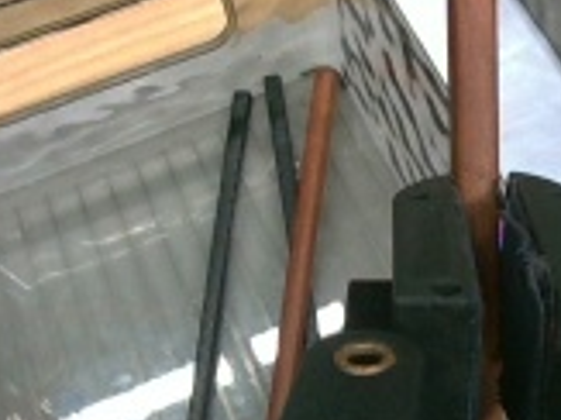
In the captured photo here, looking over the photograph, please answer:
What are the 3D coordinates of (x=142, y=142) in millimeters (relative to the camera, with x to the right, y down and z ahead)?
(-46, -23, 273)

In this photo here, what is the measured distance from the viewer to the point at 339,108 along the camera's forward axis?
268 millimetres

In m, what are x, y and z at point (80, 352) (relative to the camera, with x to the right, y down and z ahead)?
(-0.060, 0.044, 0.242)

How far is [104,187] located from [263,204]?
0.06 meters

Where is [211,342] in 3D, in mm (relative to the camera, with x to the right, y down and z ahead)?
(-20, 40, 232)

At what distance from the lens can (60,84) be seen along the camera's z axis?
29.6 cm

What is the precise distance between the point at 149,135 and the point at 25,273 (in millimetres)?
61

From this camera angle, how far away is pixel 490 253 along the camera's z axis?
0.328 ft

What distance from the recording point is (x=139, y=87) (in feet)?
0.85

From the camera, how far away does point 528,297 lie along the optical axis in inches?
3.26

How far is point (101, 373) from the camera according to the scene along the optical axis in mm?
238

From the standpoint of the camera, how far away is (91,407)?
234mm

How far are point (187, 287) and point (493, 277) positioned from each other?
158 millimetres

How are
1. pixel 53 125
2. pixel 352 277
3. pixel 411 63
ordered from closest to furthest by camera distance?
pixel 411 63 < pixel 352 277 < pixel 53 125

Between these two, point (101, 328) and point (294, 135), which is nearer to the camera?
point (101, 328)

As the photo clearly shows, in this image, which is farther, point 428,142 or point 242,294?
point 242,294

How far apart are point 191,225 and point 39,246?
0.05 m

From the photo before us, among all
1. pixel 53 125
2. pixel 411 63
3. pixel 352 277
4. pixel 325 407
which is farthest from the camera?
pixel 53 125

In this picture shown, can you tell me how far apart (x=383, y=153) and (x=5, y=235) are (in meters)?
0.13

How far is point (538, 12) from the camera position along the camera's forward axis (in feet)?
0.87

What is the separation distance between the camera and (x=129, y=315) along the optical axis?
0.803ft

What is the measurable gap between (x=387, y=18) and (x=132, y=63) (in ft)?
0.30
